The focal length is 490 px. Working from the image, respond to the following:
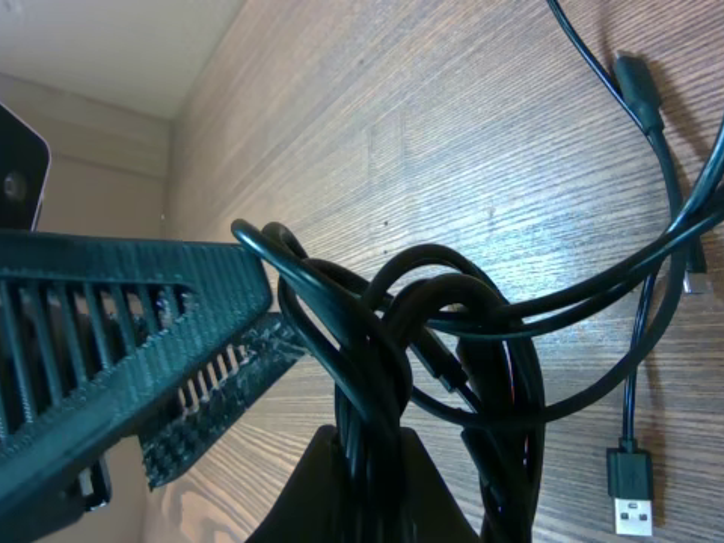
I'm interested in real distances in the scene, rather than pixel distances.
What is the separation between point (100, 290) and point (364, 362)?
2.13 inches

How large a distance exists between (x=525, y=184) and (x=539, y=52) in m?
0.064

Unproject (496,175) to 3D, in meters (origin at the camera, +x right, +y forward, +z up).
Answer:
(0.067, 0.242, 0.048)

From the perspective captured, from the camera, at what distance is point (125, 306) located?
97 millimetres

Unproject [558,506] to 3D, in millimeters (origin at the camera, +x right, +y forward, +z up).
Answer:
(81, 198, -96)

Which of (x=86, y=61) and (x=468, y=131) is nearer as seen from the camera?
(x=468, y=131)

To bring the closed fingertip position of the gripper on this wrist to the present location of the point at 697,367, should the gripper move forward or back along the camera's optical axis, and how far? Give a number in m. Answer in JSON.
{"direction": "forward", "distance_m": 0.067}

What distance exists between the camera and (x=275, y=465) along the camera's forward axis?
1.347 feet

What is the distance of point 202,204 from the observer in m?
0.661

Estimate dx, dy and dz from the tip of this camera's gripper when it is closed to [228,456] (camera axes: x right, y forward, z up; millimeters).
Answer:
(-137, 405, -154)

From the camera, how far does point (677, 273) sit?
0.536 feet

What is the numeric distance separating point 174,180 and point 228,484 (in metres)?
0.523

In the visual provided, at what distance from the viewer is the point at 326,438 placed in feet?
0.280

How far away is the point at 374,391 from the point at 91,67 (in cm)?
83.5

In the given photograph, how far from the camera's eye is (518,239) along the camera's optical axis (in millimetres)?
228

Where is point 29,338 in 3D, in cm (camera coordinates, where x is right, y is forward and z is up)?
(-6.4, 9.4, -1.3)

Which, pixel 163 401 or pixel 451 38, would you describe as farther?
pixel 451 38

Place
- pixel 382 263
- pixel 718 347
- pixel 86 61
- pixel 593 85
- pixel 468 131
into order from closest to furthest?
pixel 718 347
pixel 593 85
pixel 468 131
pixel 382 263
pixel 86 61

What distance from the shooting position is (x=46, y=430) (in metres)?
0.085

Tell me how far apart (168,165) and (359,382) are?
34.59 inches

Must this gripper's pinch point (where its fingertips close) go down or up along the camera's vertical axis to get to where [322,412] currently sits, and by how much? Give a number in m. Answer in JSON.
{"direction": "down", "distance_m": 0.068}

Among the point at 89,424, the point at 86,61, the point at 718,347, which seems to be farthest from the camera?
the point at 86,61

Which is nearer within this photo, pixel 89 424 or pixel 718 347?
pixel 89 424

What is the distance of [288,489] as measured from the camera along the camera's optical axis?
0.067 meters

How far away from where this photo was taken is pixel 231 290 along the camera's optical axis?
0.099m

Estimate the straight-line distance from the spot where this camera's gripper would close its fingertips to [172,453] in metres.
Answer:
0.107
